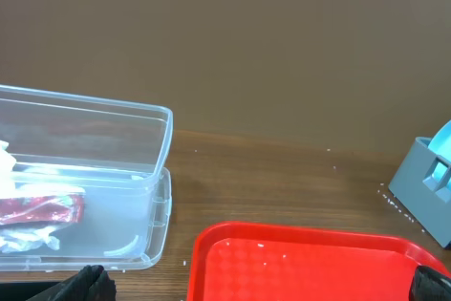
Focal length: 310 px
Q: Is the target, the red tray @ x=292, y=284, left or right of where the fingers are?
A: right
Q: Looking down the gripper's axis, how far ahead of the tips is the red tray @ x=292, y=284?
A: 16.6 centimeters
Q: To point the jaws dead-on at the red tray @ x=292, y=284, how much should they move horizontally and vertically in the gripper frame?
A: 3.2 centimeters to the right and 17.3 centimeters down
